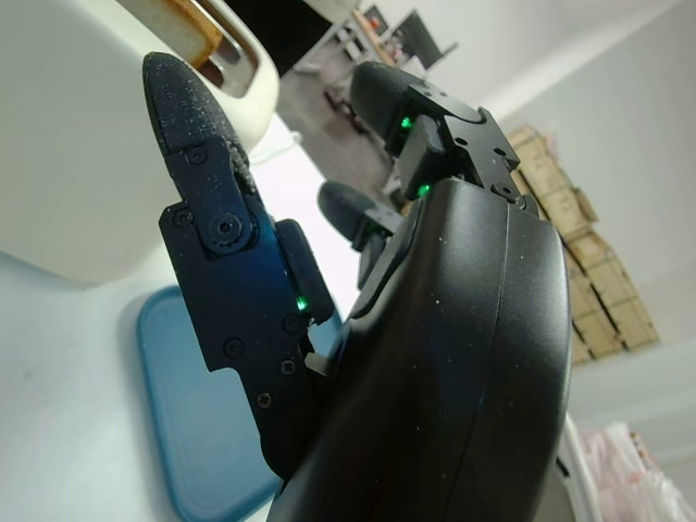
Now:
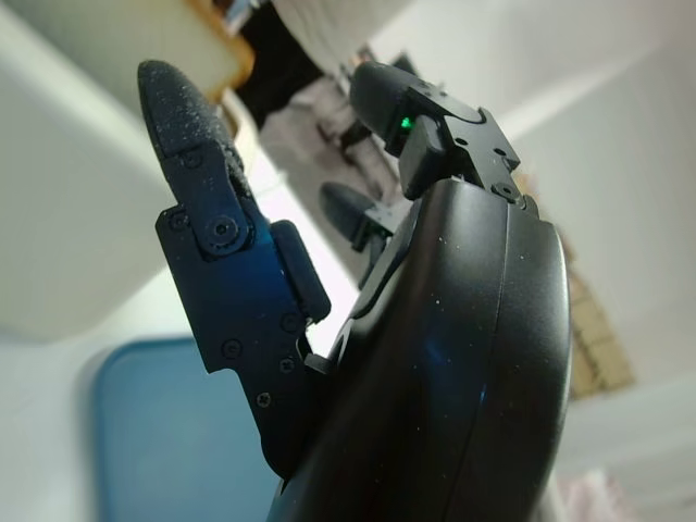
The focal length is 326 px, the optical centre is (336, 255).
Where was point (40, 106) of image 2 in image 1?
[68, 17]
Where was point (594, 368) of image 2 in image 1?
[616, 327]
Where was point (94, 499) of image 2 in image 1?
[144, 432]
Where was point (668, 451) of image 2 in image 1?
[690, 409]
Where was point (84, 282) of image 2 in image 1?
[119, 220]
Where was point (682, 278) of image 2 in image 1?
out of view
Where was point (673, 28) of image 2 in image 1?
out of view
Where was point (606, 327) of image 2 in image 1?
[628, 288]
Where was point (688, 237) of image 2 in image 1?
out of view
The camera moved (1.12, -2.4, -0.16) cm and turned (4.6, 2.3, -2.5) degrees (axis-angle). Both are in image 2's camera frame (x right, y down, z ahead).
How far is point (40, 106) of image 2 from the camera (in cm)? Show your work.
Same point in image 1: (68, 17)
Lens distortion: too large to triangulate
Estimated depth ≈ 11.1 cm
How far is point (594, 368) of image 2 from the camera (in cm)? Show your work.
Same point in image 1: (616, 327)
Lens distortion: small
With the camera's turn undone = (616, 327) rotated by (-4.6, -2.3, 2.5) degrees = (596, 364)
Parallax in y = 364 − 368 = -4 px, too small to triangulate
Estimated depth ≈ 319.5 cm
